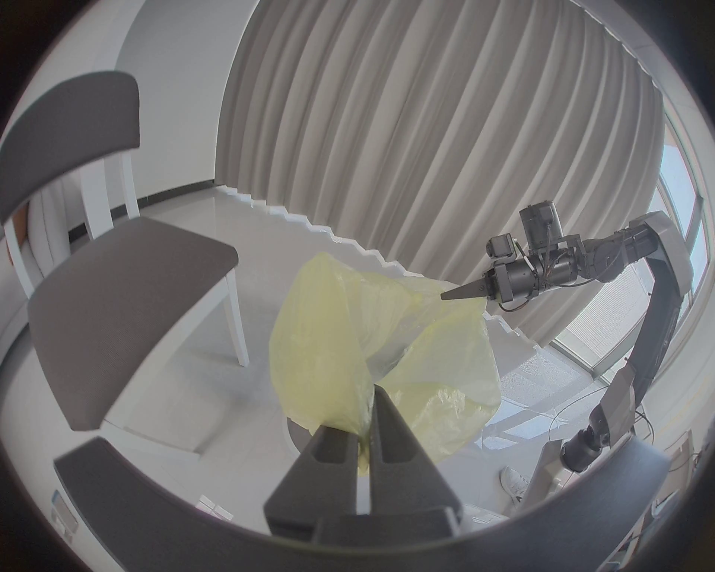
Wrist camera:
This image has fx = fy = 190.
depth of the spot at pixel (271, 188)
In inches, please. Depth: 54.9 in.
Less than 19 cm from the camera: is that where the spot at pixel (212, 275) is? No
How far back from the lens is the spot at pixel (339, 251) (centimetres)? Close to 133.1 cm.
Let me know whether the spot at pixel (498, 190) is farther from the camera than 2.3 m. No
